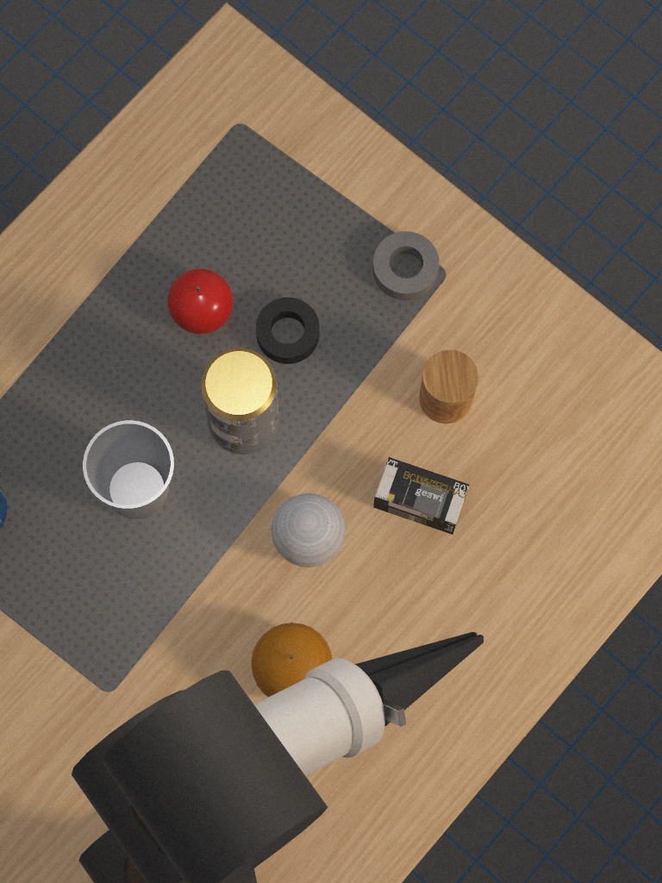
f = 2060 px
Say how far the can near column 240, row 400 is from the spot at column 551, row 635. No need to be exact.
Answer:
about 1ft
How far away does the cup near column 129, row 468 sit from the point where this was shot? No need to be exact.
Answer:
about 6ft
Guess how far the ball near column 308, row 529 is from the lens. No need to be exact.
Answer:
about 6ft
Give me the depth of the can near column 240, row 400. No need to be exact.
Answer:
about 6ft
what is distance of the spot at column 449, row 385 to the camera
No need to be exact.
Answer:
about 6ft
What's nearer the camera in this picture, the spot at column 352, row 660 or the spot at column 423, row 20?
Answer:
the spot at column 352, row 660
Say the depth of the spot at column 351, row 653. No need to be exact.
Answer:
about 6ft
